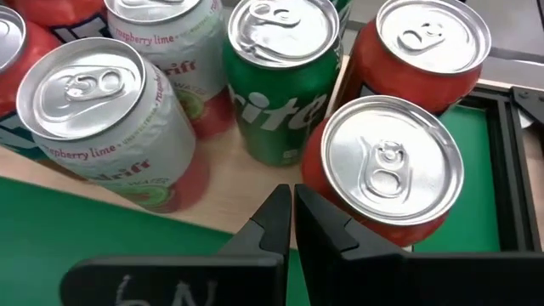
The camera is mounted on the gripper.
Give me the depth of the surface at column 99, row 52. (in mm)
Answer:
128 mm.
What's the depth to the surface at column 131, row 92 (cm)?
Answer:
11.8 cm.
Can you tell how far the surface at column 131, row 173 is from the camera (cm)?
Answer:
13.4 cm.
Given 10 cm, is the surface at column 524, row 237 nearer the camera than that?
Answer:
No.
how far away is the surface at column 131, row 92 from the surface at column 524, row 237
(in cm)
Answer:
32.3 cm.
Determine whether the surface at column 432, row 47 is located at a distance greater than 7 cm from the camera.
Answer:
Yes.
